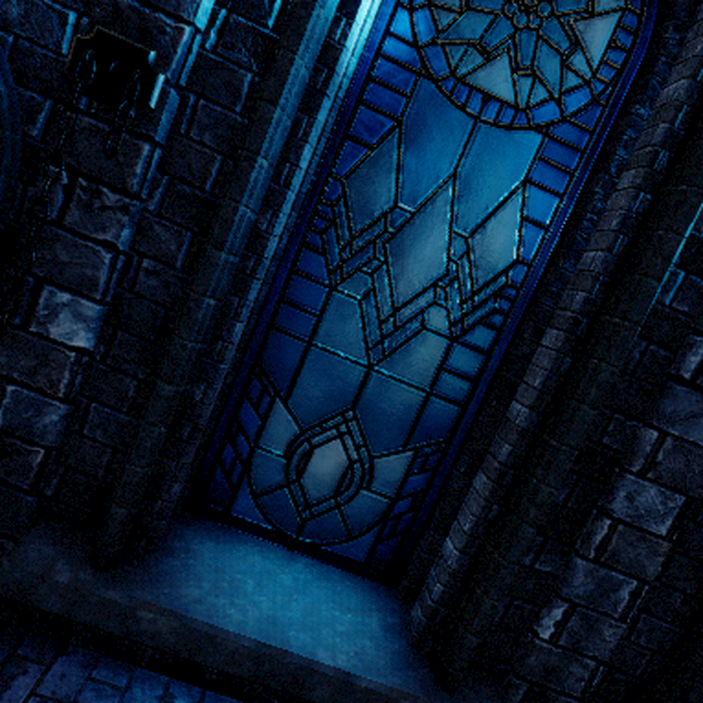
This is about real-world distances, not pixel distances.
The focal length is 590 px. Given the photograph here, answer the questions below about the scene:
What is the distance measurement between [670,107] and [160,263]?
7.75ft

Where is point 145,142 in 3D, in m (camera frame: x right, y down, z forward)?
(-0.88, -0.88, 2.55)

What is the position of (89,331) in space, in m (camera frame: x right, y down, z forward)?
(-1.18, -0.08, 2.62)

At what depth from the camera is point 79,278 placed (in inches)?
102

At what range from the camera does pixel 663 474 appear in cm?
289

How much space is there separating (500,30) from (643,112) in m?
0.81

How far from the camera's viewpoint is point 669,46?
301 cm

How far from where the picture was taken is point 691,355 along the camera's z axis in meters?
2.83

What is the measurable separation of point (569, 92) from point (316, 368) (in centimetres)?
190

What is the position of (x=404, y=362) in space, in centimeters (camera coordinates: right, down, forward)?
(28, 7, 321)

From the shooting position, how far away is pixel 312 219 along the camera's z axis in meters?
3.09

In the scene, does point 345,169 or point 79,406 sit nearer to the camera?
point 79,406

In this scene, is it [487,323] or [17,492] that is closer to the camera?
[17,492]

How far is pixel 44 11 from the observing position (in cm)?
262

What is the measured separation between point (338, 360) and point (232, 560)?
1.20m

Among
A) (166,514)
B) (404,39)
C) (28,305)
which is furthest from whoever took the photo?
(404,39)

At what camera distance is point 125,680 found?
2769mm

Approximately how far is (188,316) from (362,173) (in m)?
1.24

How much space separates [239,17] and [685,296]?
2370mm

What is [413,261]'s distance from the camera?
10.3 ft

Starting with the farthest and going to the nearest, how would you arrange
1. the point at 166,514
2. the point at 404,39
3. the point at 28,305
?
the point at 404,39 → the point at 166,514 → the point at 28,305

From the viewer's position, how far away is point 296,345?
3159 mm
